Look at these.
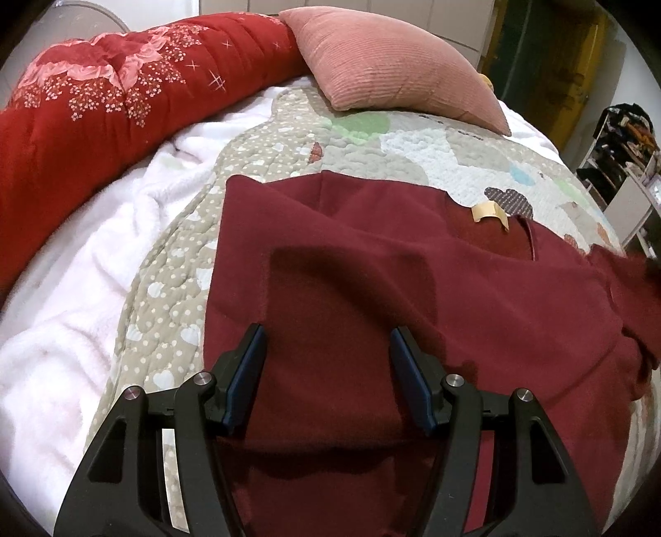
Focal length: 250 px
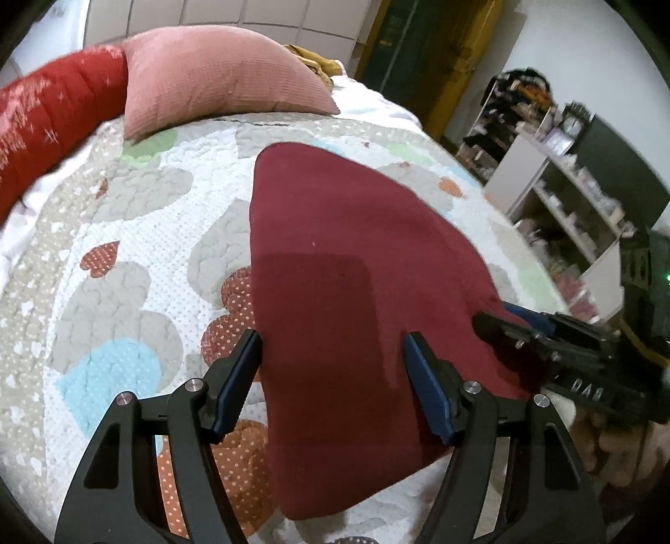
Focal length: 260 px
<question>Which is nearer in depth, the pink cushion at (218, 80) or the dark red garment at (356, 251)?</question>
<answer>the dark red garment</answer>
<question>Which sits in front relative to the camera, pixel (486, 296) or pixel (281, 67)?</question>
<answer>pixel (486, 296)</answer>
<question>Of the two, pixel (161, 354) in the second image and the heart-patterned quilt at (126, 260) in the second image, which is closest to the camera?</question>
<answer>pixel (161, 354) in the second image</answer>
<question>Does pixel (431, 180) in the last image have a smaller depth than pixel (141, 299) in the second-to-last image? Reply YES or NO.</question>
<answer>NO</answer>
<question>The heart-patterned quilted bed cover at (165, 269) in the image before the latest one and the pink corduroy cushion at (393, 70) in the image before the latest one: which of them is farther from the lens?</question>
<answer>the pink corduroy cushion</answer>
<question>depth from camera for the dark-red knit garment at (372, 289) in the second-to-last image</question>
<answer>4.9 in</answer>
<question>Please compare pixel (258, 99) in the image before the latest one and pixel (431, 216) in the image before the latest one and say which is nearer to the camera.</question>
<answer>pixel (431, 216) in the image before the latest one</answer>
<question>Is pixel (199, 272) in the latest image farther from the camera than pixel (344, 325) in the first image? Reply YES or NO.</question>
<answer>YES</answer>
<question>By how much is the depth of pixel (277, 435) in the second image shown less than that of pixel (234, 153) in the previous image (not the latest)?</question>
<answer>4.7 in</answer>
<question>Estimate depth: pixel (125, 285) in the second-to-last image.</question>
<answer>5.3 in</answer>
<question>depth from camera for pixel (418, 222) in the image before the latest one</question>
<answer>6.9 in</answer>
